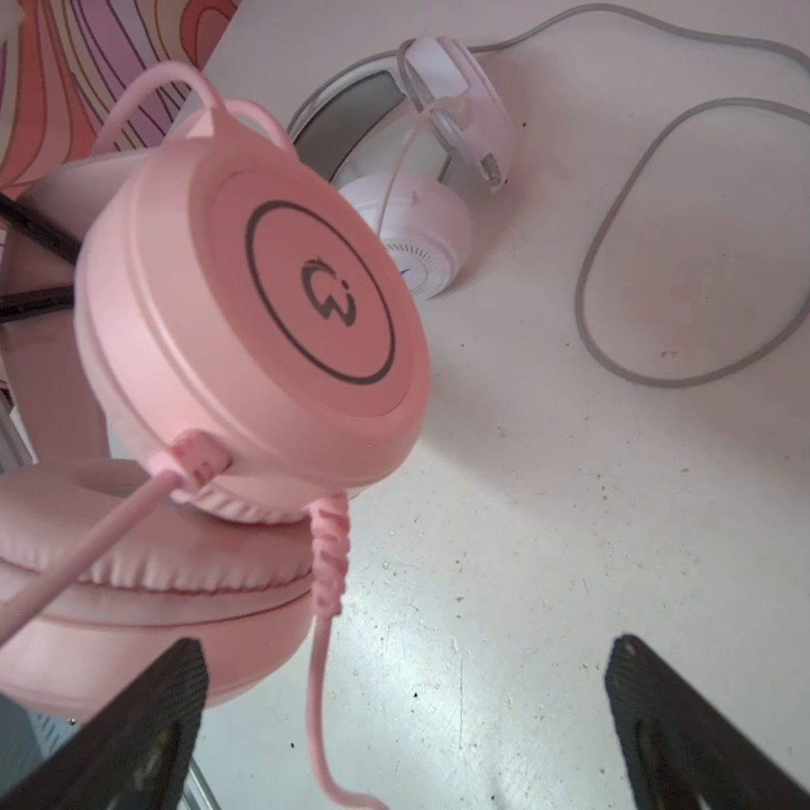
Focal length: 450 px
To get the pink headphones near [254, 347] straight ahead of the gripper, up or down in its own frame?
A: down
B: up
B: up
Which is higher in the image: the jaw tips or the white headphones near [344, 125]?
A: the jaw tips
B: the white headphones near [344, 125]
B: the white headphones near [344, 125]
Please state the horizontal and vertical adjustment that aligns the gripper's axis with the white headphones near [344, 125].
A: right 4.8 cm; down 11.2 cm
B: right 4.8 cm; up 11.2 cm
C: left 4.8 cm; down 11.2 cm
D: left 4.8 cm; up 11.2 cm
D: left 4.8 cm; up 11.2 cm
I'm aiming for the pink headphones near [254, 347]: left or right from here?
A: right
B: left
B: left
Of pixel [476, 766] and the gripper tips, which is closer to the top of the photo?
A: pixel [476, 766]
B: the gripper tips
B: the gripper tips
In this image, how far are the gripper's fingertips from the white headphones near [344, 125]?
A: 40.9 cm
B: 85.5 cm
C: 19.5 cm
A: 40.9 cm
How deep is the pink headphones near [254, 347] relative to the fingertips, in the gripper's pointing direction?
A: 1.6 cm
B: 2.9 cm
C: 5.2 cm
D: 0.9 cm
B: 2.9 cm
